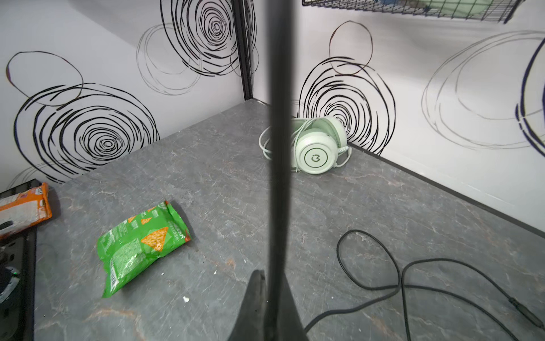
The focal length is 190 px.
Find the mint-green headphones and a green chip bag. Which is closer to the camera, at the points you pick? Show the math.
Mint-green headphones: at (318, 135), depth ~ 41.3 cm
Green chip bag: at (146, 237), depth ~ 33.5 cm
Comparison: 33.5 < 41.3
Closer to the camera: green chip bag
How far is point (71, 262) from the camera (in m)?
0.356
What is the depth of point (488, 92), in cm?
34.5
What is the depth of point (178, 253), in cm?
35.5
